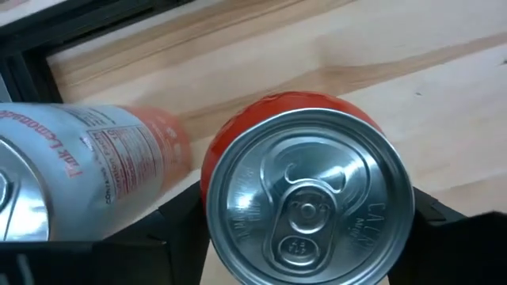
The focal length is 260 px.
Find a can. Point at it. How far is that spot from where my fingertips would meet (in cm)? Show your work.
Where the fingertips would meet: pixel (278, 189), depth: about 11.0 cm
Can: pixel (309, 194), depth: about 7.3 cm
Forward = object depth - fingertip depth = 7.3 - 11.0 = -3.7 cm
Right of the fingertips: about 0.5 cm
Down from the fingertips: about -0.5 cm
Straight-line distance = sqrt(forward^2 + right^2 + down^2) = sqrt((-3.7)^2 + 0.5^2 + (-0.5)^2) = 3.8 cm
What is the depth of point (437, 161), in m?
0.182
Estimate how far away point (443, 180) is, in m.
0.184
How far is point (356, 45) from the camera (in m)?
0.174
